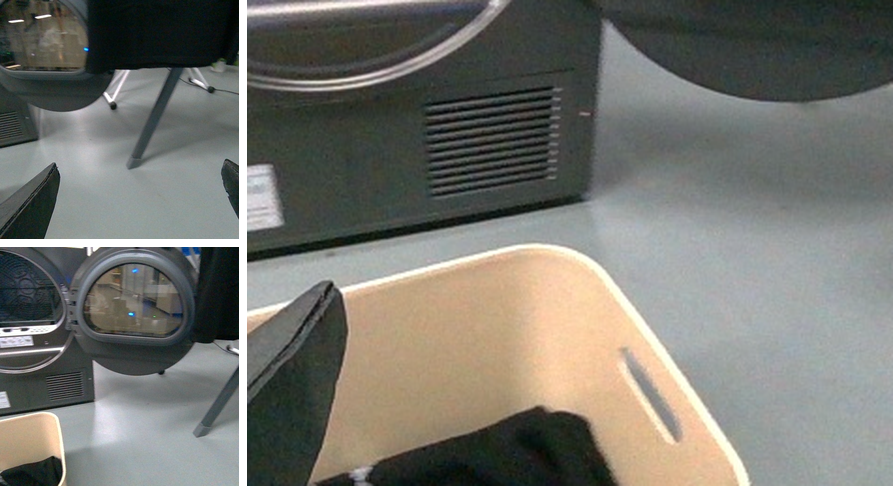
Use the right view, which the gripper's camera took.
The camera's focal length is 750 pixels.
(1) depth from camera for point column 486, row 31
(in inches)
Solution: 33.0
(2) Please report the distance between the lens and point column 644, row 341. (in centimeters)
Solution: 46.1
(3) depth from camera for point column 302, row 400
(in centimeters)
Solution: 8.9
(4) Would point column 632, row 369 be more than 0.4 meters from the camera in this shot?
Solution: Yes
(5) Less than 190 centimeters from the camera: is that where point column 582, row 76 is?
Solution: Yes
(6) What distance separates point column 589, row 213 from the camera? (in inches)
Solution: 40.3
